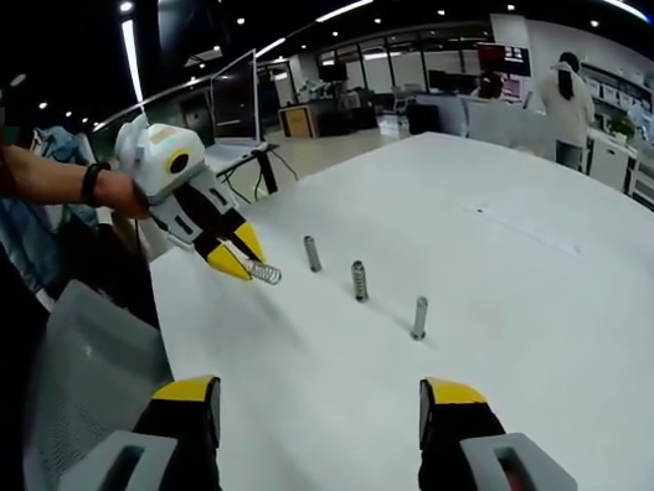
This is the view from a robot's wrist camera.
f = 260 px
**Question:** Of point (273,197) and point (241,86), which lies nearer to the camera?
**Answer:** point (241,86)

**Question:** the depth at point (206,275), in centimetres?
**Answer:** about 43.8 cm

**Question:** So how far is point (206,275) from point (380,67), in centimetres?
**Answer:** about 640.7 cm

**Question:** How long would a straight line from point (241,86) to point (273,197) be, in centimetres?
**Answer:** about 31.0 cm

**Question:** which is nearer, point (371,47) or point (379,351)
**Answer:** point (379,351)

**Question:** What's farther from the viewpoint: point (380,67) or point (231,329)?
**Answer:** point (380,67)

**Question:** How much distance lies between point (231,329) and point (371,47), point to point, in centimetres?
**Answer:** about 667.5 cm

